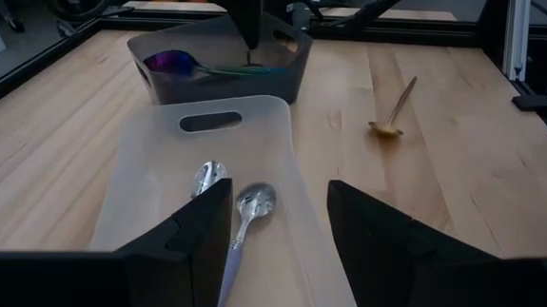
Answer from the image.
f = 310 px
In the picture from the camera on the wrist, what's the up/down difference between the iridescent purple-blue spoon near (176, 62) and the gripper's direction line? up 0.019 m
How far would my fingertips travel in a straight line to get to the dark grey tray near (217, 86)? 0.245 m
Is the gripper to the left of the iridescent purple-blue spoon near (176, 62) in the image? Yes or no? no
